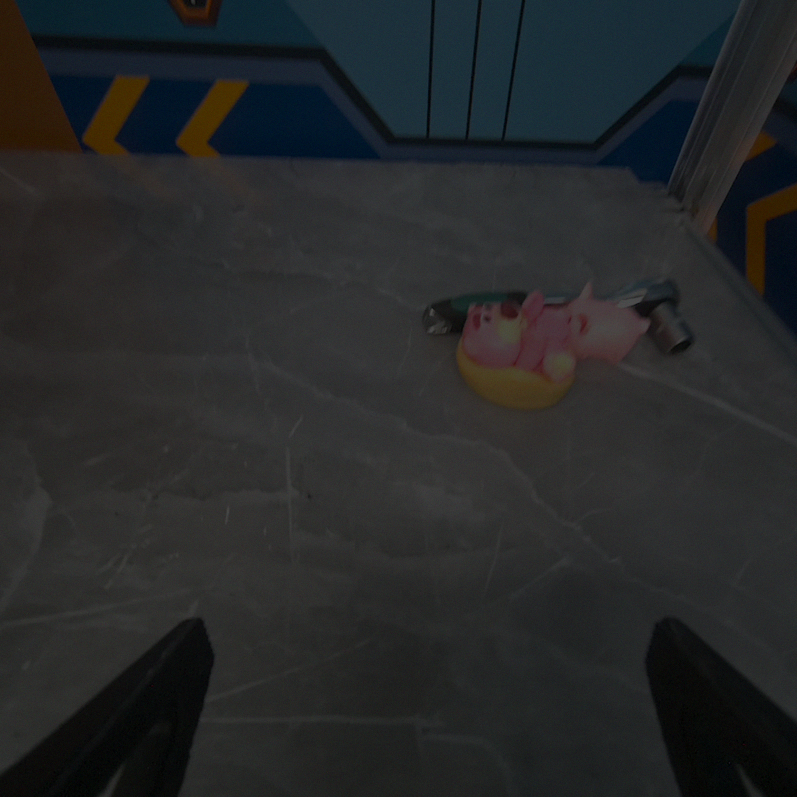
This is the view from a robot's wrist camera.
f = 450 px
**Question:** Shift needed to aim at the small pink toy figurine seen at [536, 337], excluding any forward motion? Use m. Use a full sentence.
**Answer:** In its own frame, the gripper should go toward the small pink toy figurine seen at [536, 337] by 0.055 m to the right and 0.010 m up.

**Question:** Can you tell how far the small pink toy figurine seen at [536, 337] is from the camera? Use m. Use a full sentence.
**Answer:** Looking through the camera, the small pink toy figurine seen at [536, 337] is about 0.214 m away.

